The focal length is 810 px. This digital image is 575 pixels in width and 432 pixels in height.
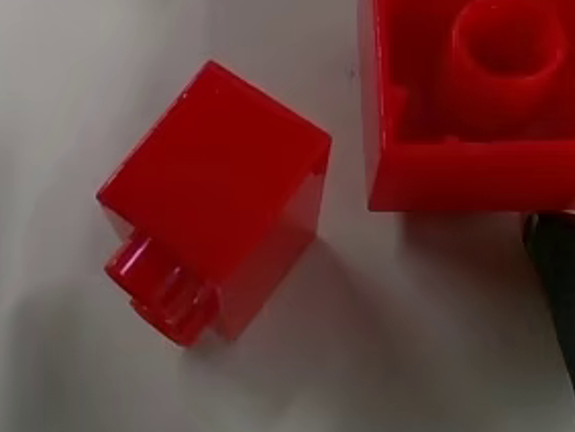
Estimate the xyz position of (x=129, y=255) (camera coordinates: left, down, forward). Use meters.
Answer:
(0.018, 0.004, 0.091)

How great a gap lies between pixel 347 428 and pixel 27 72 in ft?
0.230

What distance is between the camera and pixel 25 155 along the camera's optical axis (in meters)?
0.117

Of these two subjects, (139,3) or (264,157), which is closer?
(264,157)

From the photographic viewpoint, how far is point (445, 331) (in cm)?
10.8

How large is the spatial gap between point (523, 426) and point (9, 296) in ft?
0.228

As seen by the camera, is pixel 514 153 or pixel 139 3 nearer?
pixel 514 153

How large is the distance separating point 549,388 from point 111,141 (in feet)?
0.224

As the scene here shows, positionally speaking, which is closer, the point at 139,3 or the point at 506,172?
the point at 506,172

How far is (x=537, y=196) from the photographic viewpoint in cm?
10.3

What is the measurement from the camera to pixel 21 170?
4.58 inches

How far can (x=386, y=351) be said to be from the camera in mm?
107

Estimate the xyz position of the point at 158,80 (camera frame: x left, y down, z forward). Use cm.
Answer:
(2.0, -2.1, 12.0)

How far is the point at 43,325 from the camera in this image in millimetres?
109

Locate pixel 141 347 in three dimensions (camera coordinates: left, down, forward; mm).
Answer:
(20, 18, 108)

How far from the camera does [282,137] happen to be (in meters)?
0.091

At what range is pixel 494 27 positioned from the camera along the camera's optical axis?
0.315ft

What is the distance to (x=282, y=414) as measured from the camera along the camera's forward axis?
105 millimetres

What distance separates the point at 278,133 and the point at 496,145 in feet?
0.078

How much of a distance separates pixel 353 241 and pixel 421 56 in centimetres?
2.7
